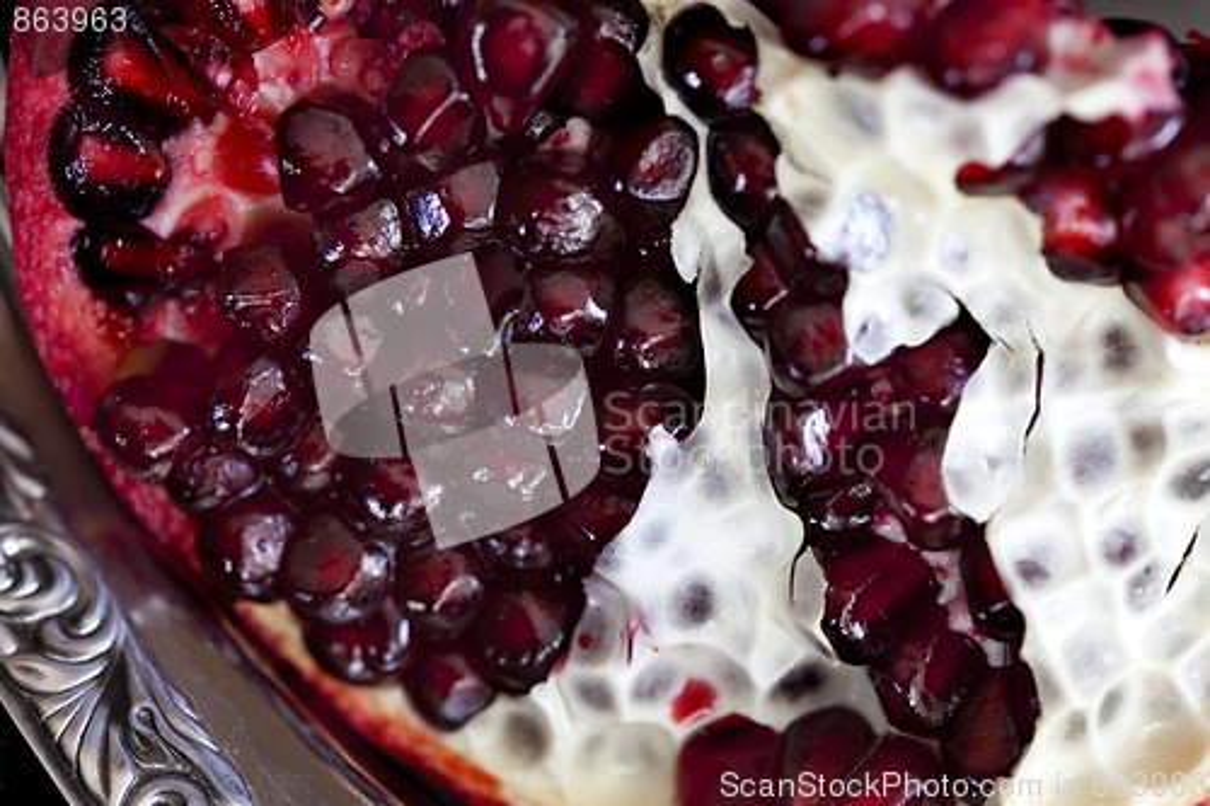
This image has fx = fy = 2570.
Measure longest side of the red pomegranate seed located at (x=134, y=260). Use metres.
0.011 metres.
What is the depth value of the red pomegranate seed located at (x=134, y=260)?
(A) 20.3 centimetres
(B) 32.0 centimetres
A
